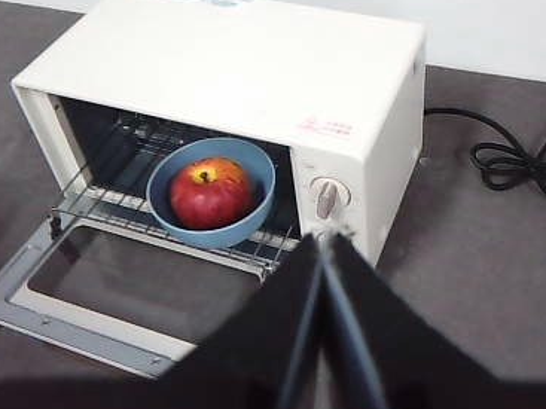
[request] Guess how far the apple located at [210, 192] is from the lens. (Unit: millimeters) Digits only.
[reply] 605
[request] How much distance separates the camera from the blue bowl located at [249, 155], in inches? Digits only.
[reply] 24.9
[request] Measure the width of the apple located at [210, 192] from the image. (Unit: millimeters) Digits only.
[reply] 74
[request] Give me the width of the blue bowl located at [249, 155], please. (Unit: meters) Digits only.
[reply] 0.115
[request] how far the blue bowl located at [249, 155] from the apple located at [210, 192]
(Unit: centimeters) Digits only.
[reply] 5.3
